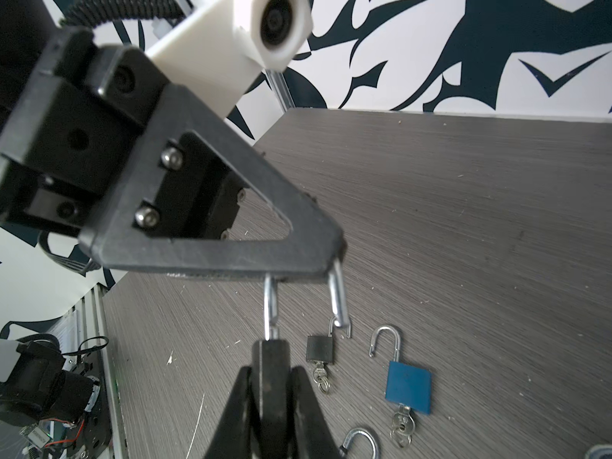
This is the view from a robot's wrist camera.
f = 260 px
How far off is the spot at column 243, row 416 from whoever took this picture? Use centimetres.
6.5
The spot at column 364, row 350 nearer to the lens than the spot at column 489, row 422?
No.
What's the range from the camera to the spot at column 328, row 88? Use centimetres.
68.7
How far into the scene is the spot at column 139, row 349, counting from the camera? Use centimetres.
42.5
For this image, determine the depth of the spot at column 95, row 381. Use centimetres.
39.4
